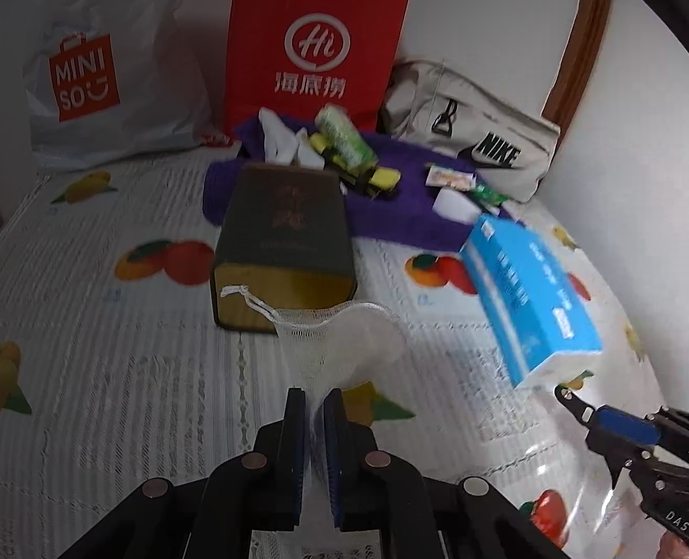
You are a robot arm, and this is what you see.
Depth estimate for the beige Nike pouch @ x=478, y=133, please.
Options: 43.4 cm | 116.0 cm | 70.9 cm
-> 43.4 cm
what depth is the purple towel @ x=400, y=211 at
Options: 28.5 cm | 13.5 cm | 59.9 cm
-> 28.5 cm
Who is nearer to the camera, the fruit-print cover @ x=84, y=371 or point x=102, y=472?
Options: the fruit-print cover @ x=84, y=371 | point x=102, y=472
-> point x=102, y=472
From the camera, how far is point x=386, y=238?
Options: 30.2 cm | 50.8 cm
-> 30.2 cm
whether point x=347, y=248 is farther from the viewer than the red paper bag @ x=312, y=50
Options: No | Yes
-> No
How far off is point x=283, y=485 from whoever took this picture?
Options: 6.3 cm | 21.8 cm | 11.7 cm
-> 6.3 cm
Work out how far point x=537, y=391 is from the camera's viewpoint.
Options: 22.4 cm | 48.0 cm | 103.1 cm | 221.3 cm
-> 22.4 cm
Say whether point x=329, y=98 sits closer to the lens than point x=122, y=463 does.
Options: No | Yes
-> No
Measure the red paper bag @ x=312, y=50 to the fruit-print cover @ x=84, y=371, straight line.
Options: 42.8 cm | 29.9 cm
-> 42.8 cm
